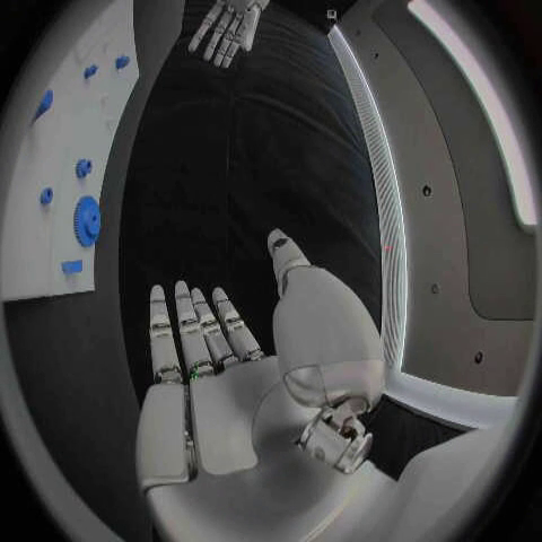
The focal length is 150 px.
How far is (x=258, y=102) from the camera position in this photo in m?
0.61

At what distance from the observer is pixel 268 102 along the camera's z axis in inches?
25.05
